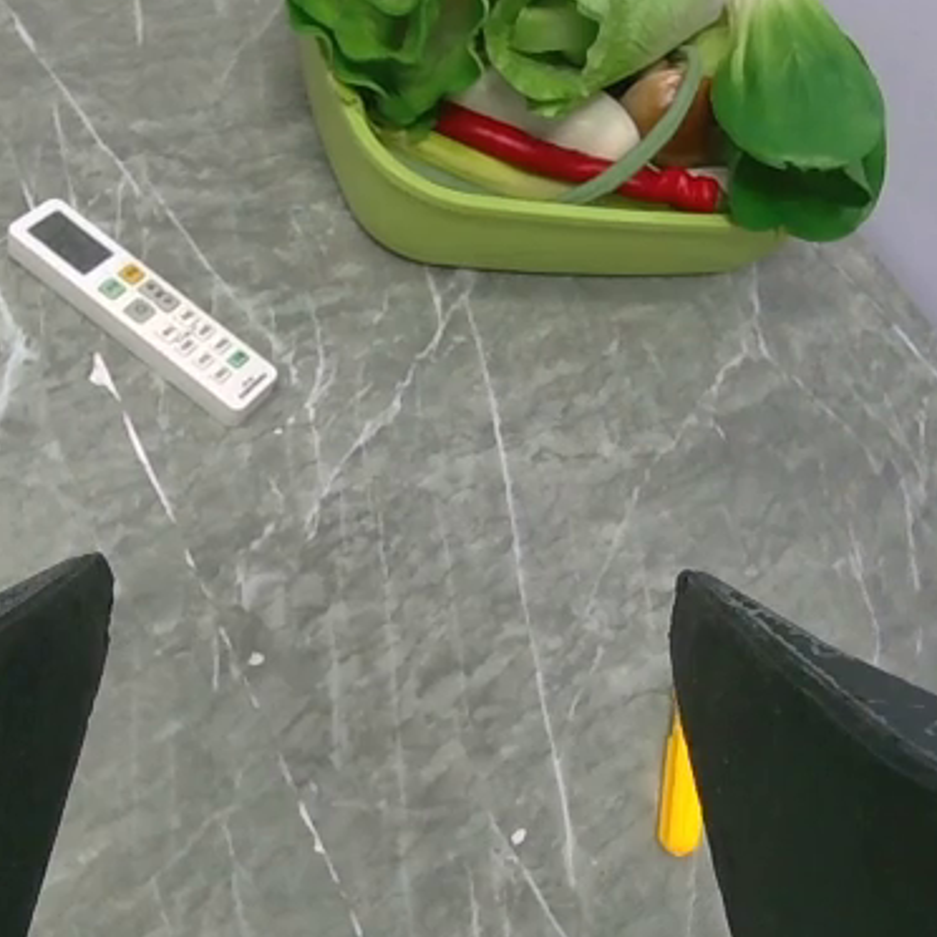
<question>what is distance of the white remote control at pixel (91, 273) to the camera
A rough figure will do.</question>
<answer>49 cm, roughly.</answer>
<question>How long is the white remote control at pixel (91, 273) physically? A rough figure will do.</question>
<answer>Probably 15 cm.</answer>
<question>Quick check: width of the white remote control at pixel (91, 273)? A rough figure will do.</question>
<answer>Looks like 4 cm.</answer>
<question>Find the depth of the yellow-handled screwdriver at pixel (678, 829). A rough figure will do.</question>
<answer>I'd say 46 cm.</answer>
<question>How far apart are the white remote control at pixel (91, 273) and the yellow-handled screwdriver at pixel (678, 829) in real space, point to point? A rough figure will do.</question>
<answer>Roughly 39 cm.</answer>
